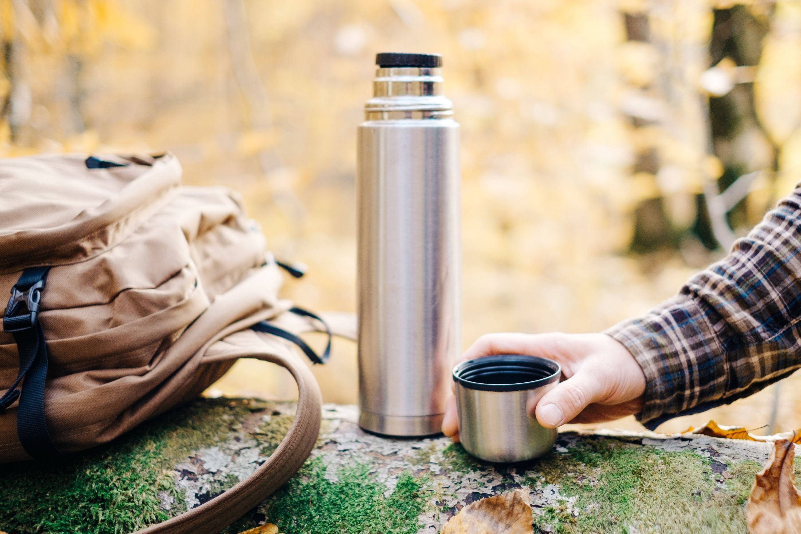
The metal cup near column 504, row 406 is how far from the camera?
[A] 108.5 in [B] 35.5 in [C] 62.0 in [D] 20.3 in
D
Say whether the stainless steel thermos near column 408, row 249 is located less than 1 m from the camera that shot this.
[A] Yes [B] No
A
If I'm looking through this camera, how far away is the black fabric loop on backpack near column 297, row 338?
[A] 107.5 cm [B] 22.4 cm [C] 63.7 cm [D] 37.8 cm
C
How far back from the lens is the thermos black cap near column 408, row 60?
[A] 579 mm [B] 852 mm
A
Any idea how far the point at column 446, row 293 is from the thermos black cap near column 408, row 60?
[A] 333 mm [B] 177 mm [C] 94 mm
B
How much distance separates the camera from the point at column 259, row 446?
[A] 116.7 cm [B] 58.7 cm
B
